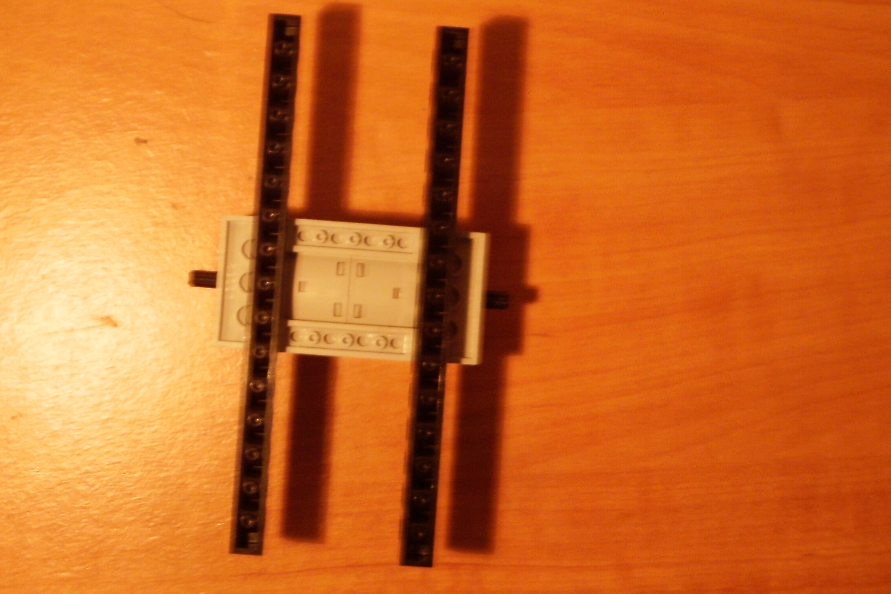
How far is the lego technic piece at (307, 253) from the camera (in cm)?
34.8
